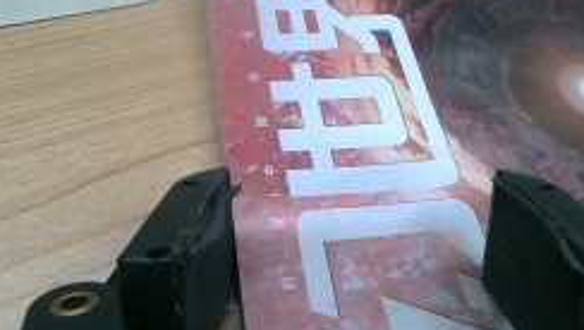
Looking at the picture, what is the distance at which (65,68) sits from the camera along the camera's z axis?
135mm

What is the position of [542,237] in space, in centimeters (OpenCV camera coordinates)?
(3.7, 1.1, 7.5)

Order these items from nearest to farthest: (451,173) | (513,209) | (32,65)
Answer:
(513,209) → (451,173) → (32,65)

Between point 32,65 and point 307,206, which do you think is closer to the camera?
point 307,206

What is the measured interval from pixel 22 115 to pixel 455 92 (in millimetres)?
103

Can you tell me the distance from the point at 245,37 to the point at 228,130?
3.8cm

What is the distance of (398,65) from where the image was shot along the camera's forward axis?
128mm

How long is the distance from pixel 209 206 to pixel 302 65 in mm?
54

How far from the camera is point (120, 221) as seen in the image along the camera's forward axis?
0.111m

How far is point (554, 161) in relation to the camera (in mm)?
110

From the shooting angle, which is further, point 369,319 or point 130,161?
point 130,161

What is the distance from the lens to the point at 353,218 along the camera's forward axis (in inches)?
3.85

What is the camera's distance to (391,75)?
4.92 inches

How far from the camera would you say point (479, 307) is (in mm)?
89

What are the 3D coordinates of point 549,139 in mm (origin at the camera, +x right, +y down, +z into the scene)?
(58, -6, 115)

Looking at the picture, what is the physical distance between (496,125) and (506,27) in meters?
0.042

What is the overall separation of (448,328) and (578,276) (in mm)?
27

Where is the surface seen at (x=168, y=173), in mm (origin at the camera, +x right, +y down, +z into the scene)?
(-28, 2, 119)

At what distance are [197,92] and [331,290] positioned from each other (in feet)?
0.224

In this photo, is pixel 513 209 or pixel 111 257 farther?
pixel 111 257

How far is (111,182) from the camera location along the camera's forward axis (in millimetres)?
116

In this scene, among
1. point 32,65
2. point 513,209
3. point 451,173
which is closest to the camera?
point 513,209

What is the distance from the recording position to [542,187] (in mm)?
85
